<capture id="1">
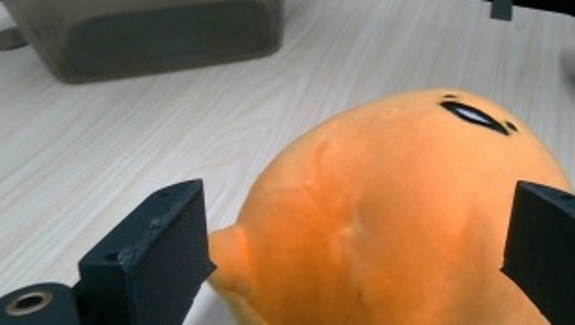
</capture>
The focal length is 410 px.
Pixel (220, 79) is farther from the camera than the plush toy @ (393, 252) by 234mm.
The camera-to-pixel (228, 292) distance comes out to 133mm.
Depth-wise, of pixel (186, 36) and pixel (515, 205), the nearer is pixel (515, 205).
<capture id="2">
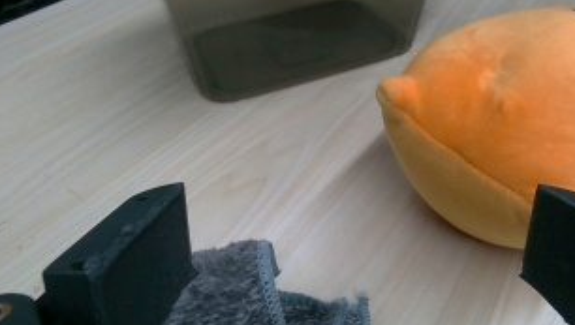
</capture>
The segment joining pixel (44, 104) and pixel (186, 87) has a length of 113mm.
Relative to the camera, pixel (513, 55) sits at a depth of 173mm.
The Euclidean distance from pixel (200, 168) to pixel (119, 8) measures 276mm.
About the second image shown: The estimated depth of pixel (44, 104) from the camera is 342mm.
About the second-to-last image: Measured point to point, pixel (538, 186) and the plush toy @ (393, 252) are 43mm apart.
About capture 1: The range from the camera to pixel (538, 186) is 86mm.
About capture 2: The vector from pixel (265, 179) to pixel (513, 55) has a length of 158mm.
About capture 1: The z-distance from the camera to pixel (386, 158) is 134mm.
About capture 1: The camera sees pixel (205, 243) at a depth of 95mm.
